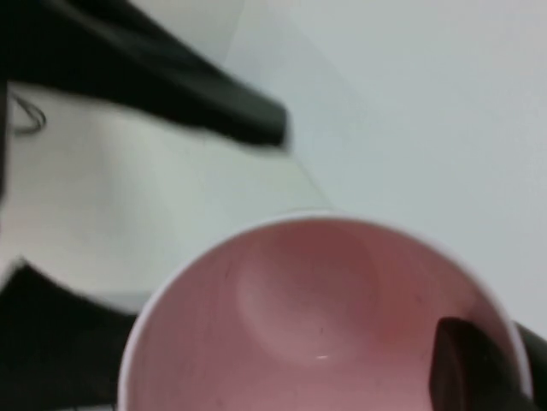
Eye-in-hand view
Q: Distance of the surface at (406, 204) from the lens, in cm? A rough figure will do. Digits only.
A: 54
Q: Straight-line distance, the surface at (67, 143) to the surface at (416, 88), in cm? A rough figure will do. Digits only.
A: 41
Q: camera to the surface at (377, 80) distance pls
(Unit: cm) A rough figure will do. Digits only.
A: 55
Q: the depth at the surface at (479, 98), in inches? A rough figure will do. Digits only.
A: 18
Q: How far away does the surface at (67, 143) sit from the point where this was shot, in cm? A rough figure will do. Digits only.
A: 64
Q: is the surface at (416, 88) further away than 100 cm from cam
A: Nope.
